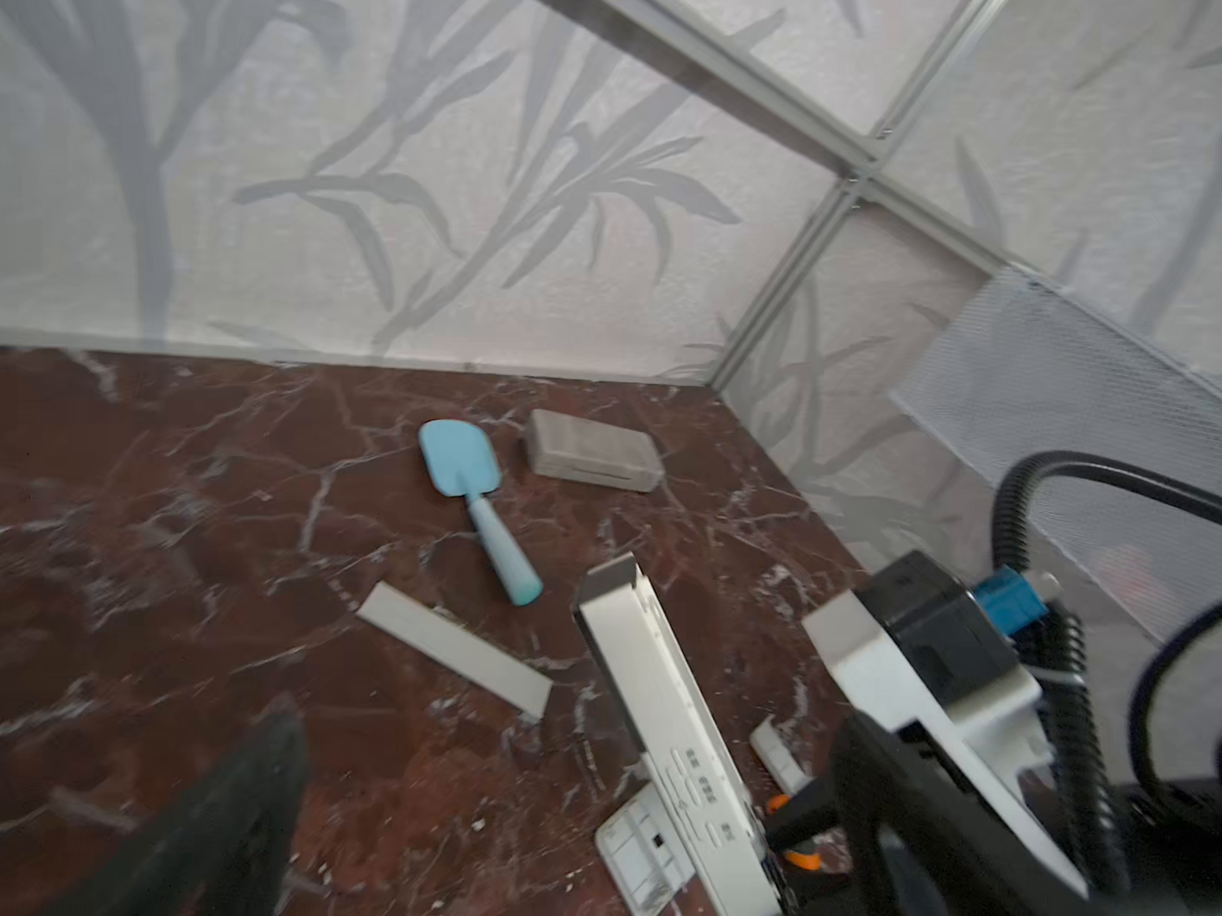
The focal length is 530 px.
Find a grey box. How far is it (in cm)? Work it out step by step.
Position in the image: (585, 451)
Edges: (589, 482), (600, 423)
Span in the image = sqrt((600 - 589)^2 + (482 - 423)^2) = 60 px
Physical span: about 6.8 cm
Distance from the camera = focal length * physical span / span in the image = 530 * 6.8 / 60 = 60.1 cm
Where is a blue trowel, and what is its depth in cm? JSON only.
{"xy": [458, 451], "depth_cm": 51.9}
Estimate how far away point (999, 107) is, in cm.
65.9
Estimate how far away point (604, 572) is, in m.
0.18
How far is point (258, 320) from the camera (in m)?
0.53
